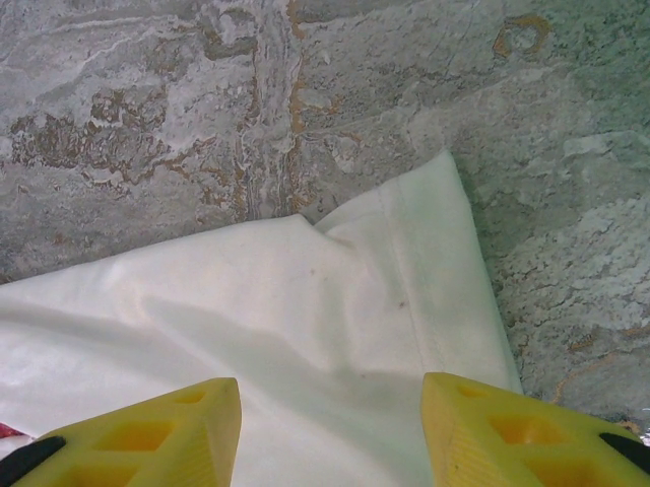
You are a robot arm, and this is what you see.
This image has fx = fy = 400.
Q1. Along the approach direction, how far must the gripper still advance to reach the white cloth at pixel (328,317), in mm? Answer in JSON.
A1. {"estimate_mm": 48}

